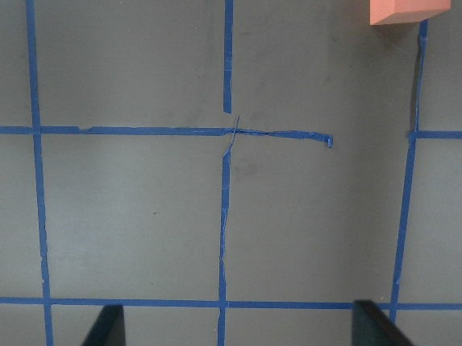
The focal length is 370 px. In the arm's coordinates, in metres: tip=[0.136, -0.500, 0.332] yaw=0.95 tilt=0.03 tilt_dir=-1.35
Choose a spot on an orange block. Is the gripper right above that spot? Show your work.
Orange block: pixel (397, 2)
Spot straight below the gripper: (222, 190)
Error right in the image ≈ 0.188 m
Error up in the image ≈ 0.212 m
Image right, in the arm's axes = (cos(yaw), sin(yaw)) = (cos(0.95), sin(0.95)) = (0.582, 0.813)
Image up, in the arm's axes = (-sin(yaw), cos(yaw)) = (-0.813, 0.582)
Move = error right · image right + error up · image up = 0.188 · (0.582, 0.813) + 0.212 · (-0.813, 0.582) = (-0.063, 0.276) m
Target = tip + move = (0.136, -0.500) + (-0.063, 0.276) = (0.073, -0.224) m
Distance to move = √((-0.063)² + 0.276²) = 0.283 m
Lined up (within 0.02 m)? 0.283 ≥ 0.02, so no
